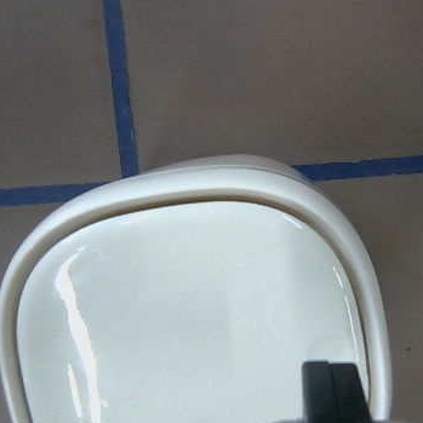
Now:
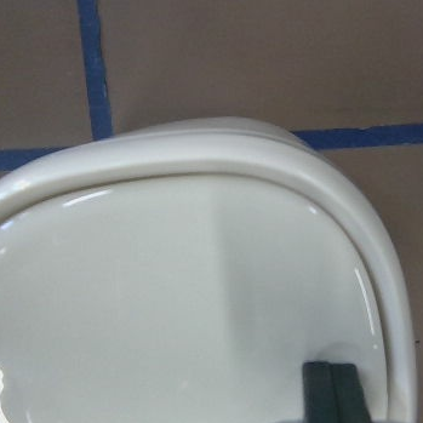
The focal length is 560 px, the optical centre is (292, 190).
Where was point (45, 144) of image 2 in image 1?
[81, 181]
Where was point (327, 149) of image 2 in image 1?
[323, 180]
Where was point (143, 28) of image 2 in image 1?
[165, 81]
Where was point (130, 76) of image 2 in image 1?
[154, 122]
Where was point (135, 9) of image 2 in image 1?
[158, 65]
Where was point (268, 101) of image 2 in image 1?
[272, 140]
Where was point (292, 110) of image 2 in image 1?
[293, 148]
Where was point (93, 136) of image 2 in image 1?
[122, 172]
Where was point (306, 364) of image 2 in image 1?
moved
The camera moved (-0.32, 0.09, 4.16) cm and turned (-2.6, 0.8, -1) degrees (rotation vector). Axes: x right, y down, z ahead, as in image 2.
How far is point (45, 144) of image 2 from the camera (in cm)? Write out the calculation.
In image 1: (81, 181)
Lens distortion: small
Without the rotation = (81, 181) rotated by (2.6, -0.8, 1) degrees = (72, 152)
Shift in x = 72 - 45 = 27 px
Pixels from centre = 72 - 292 = -220 px
Depth = (focal length × move right - pixels from centre × move ahead) / shift = (560 × (-0.32) - (-220) × 4.16) / 27 = (-179.2 - (-915.2)) / 27 = 736 / 27 = 27.3 cm
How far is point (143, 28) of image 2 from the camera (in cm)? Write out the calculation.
In image 1: (165, 81)
Lens distortion: small
Without the rotation = (165, 81) rotated by (2.6, -0.8, 1) degrees = (158, 52)
Shift in y = 52 - 28 = 24 px
Pixels from centre = 52 - 190 = -138 px
Depth = (focal length × move down - pixels from centre × move ahead) / shift = (560 × 0.09 - (-138) × 4.16) / 24 = (50.4 - (-574.08)) / 24 = 624.48 / 24 = 26.0 cm
